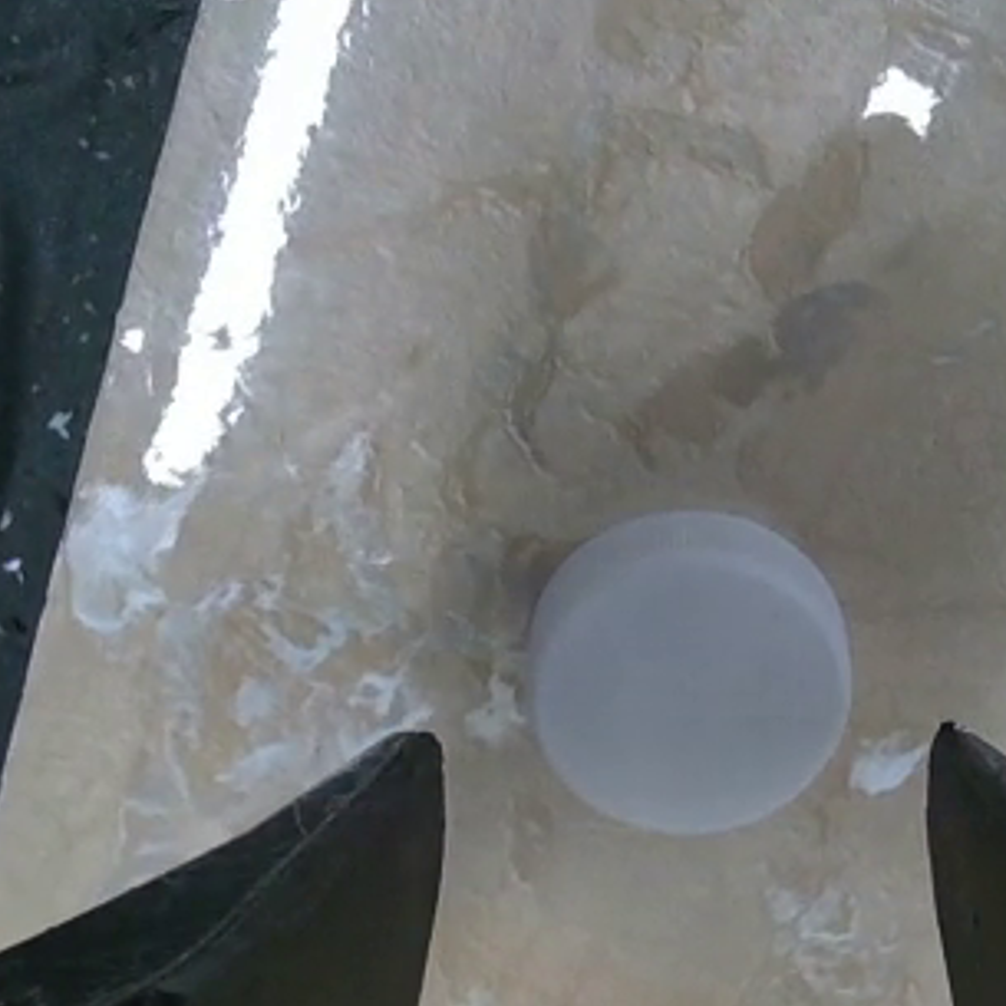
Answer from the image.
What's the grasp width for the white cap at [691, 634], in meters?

Something like 0.038 m.

